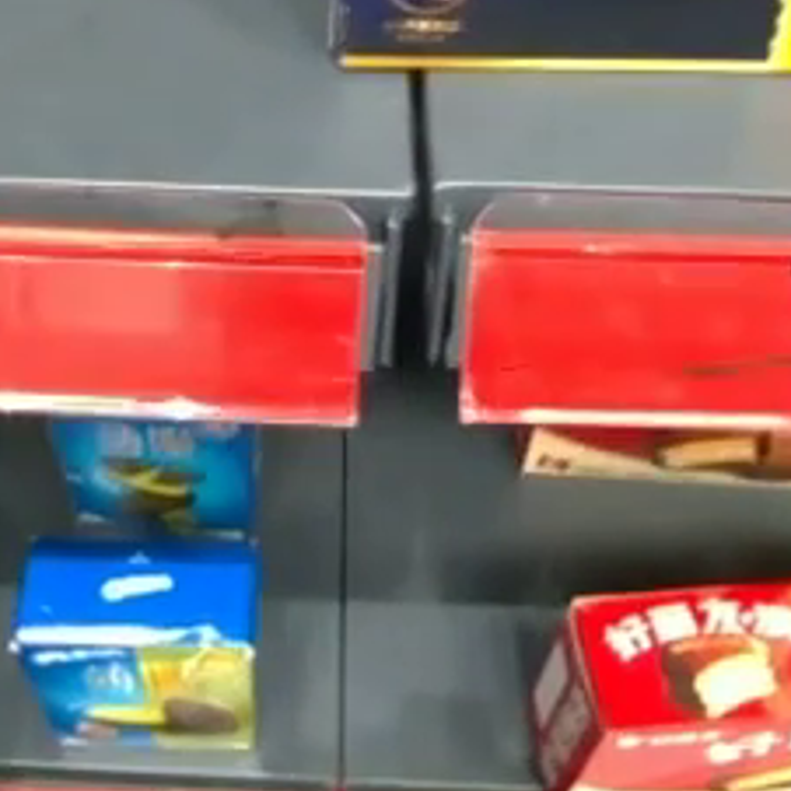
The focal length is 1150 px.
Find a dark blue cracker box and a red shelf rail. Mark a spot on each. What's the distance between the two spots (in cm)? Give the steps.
Dark blue cracker box: at (138, 614), depth ~ 44.7 cm
Red shelf rail: at (187, 323), depth ~ 22.3 cm
Offset across the image ~ 13.1 cm
Depth offset = 44.7 - 22.3 = 22.4 cm
Total distance = sqrt(offset across the image**2 + depth offset**2) = sqrt(13.1**2 + 22.4**2) = 25.9 cm
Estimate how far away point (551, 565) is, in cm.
59.4
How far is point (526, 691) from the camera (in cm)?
55.7
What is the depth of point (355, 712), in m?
0.55
